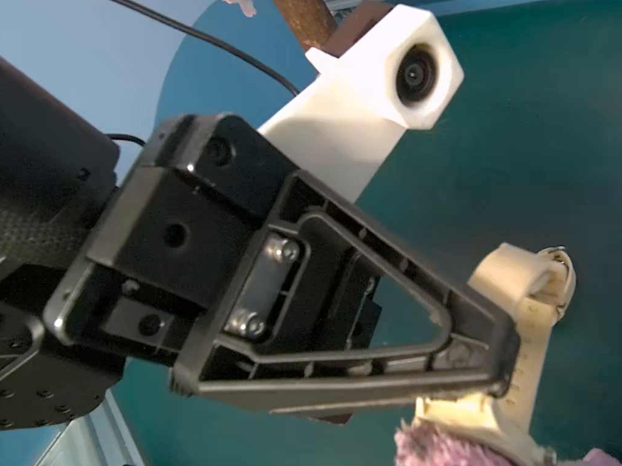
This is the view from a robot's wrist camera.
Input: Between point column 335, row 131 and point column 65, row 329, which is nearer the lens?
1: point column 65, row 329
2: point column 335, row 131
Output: 1
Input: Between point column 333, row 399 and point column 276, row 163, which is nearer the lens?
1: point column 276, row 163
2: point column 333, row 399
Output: 2
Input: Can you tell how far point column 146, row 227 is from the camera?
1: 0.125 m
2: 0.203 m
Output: 1
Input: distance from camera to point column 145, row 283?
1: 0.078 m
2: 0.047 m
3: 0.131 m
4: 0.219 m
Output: 3
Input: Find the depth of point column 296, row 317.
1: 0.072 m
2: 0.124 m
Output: 2
